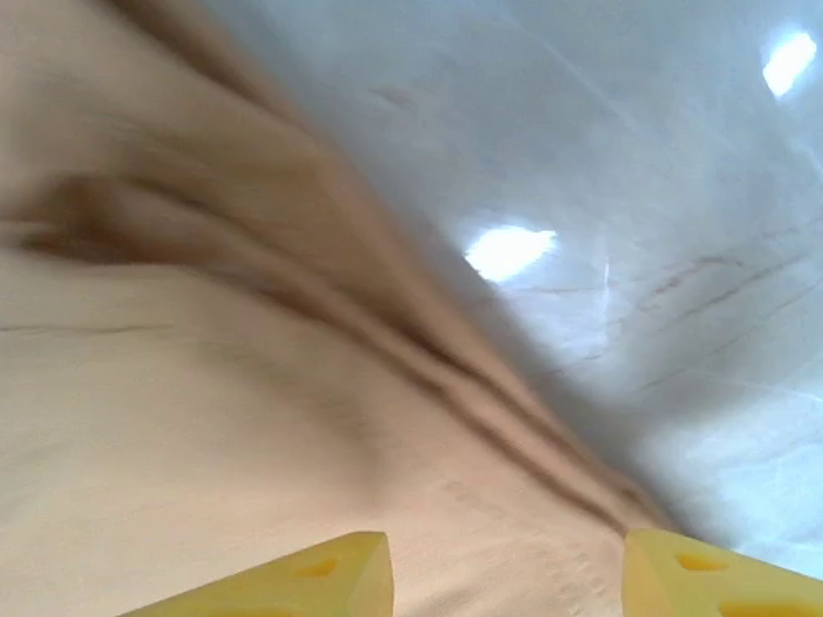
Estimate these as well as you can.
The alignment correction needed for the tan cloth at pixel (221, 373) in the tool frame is 4.0 centimetres left and 2.4 centimetres up.
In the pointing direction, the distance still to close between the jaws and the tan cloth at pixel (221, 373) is 1.2 centimetres.
